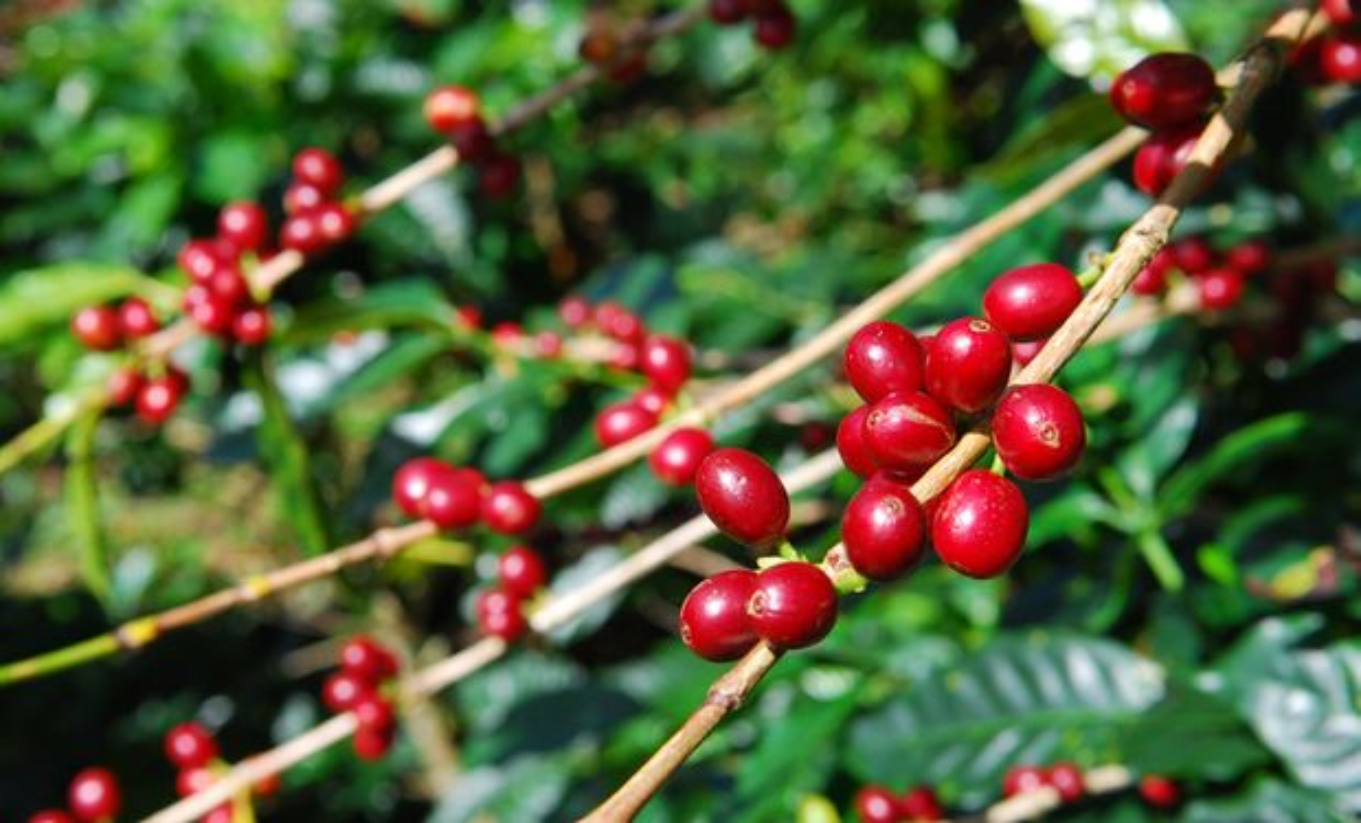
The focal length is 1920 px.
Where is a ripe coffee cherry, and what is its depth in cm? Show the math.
Location: (980, 525)
Edge pixels: (969, 576), (991, 472)
Size in the image = √((991 − 969)² + (576 − 472)²) = 106 px
Real size ≈ 1.4 cm
Distance from the camera = focal length × real size ÷ size in the image = 1920 × 1.4 ÷ 106 = 25.4 cm
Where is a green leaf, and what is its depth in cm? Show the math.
Location: (1006, 714)
Edge pixels: (848, 758), (1160, 670)
Size in the image = √((1160 − 848)² + (758 − 670)²) = 324 px
Real size ≈ 7.5 cm
Distance from the camera = focal length × real size ÷ size in the image = 1920 × 7.5 ÷ 324 = 44.4 cm
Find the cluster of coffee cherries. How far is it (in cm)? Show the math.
Location: (934, 418)
Edge pixels: (881, 580), (1037, 264)
Size in the image = √((1037 − 881)² + (580 − 264)²) = 352 px
Real size ≈ 4.8 cm
Distance from the camera = focal length × real size ÷ size in the image = 1920 × 4.8 ÷ 352 = 26.2 cm
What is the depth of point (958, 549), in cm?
25.6
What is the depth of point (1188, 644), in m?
0.451
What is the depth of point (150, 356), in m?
0.488
